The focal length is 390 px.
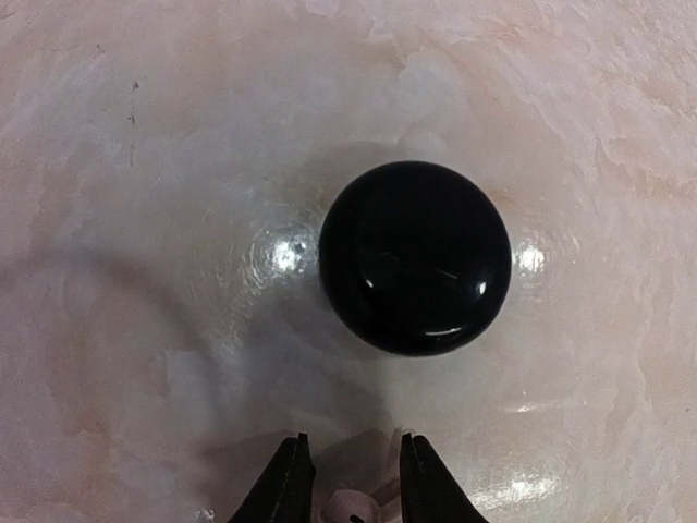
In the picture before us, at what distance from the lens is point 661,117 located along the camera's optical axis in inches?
5.24

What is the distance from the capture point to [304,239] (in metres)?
0.104

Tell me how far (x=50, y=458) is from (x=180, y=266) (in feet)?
0.261

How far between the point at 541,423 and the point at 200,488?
0.107 meters

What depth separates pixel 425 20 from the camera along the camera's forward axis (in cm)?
12.0

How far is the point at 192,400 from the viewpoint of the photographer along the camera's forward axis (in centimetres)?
9.5

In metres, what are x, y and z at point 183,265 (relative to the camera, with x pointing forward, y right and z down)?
(0.099, -0.046, 0.001)

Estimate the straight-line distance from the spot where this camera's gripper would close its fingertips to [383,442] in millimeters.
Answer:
10

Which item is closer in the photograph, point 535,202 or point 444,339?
point 444,339

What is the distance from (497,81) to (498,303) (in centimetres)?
8.1

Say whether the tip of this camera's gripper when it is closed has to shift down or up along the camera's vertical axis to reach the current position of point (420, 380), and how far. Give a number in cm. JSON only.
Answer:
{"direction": "up", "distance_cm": 1.7}

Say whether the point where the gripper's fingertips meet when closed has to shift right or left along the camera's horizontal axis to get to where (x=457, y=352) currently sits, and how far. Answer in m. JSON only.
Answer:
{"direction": "right", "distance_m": 0.030}

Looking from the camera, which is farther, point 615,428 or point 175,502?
point 615,428

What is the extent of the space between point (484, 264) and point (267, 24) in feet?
0.339

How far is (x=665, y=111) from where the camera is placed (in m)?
0.134

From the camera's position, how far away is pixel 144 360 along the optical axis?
0.094 m

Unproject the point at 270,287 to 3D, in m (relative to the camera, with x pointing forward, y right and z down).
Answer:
(0.102, -0.021, 0.007)

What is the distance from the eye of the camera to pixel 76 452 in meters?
0.087

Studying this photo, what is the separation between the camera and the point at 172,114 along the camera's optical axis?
104mm

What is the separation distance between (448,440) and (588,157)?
0.111 m

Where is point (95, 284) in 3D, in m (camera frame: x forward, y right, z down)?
(0.095, -0.074, 0.007)

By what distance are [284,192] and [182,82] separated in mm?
52

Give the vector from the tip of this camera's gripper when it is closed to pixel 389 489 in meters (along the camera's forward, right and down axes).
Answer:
(0.004, 0.010, 0.015)

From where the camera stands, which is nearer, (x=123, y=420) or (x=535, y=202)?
(x=123, y=420)

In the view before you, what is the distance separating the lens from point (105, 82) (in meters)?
0.102
